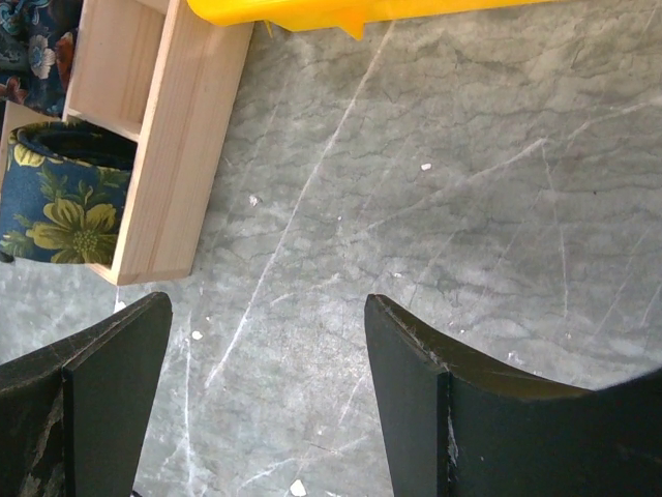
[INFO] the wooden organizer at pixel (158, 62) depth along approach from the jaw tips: 12.5cm
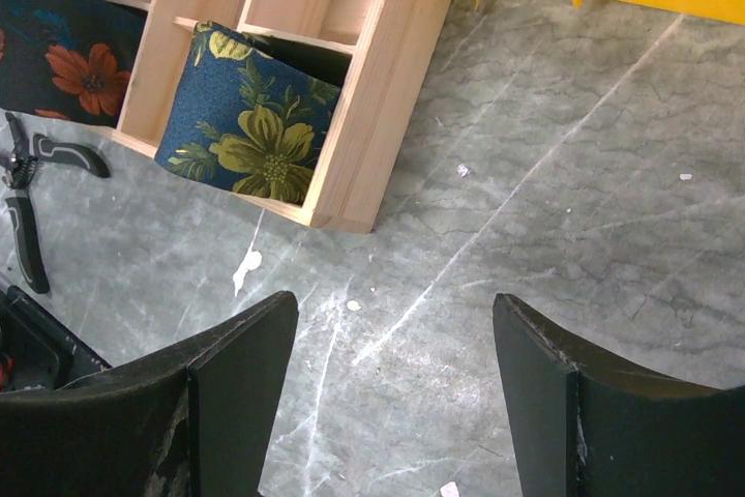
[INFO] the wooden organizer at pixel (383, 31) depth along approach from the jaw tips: 11.8cm
